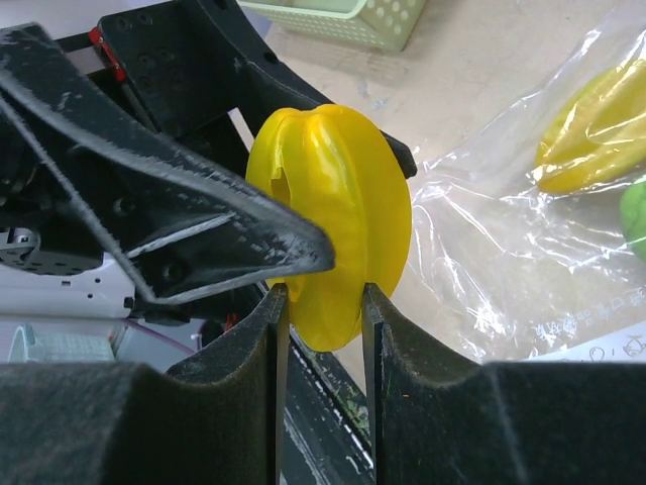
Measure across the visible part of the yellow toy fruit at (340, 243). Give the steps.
True size ≈ 8.0 cm
Opposite edges: (311, 112), (360, 332)
Size in pixels = √((360 - 311)² + (332 - 112)²) = 225 px
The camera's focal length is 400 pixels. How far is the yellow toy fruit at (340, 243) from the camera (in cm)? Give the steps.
Distance from the camera = focal length × true size / size in pixels = 400 × 8.0 / 225 = 14.2 cm
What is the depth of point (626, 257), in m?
0.26
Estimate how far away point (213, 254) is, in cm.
13.9
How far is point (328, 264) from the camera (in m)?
0.12
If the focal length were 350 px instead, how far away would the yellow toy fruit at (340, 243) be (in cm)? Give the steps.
Distance from the camera = focal length × true size / size in pixels = 350 × 8.0 / 225 = 12.4 cm
